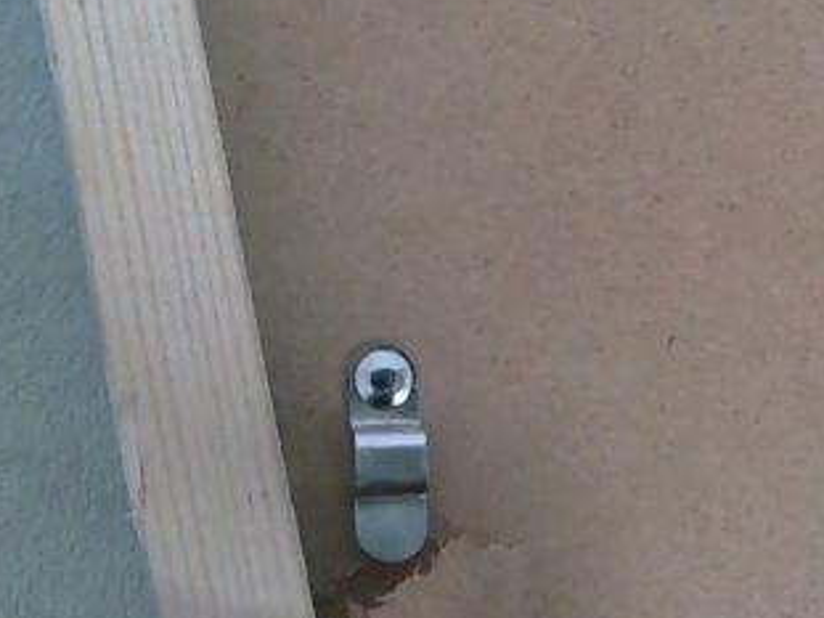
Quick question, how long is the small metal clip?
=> about 2.5 cm
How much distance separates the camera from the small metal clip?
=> about 11.8 cm
